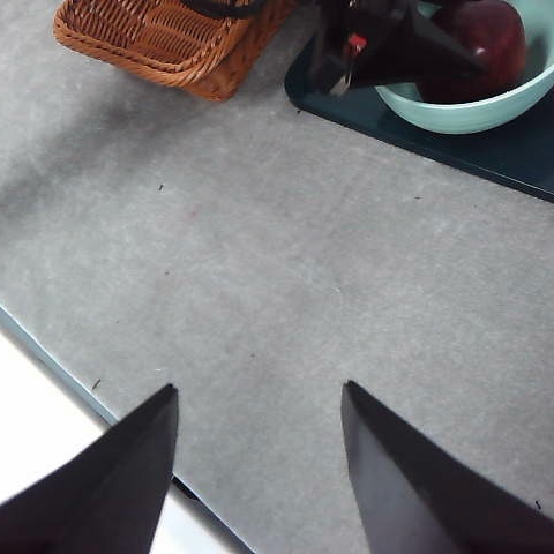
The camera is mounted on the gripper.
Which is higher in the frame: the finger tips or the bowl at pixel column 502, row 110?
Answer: the bowl at pixel column 502, row 110
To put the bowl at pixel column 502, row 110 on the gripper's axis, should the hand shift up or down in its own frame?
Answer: up
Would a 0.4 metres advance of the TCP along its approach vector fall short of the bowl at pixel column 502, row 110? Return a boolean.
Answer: false
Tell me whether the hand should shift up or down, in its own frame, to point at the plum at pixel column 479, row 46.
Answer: up
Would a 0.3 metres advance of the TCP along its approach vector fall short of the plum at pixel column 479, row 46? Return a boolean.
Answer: false
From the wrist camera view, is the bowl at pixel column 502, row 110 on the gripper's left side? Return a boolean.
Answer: false
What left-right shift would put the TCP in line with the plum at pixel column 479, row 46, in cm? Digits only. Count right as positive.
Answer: +11.9
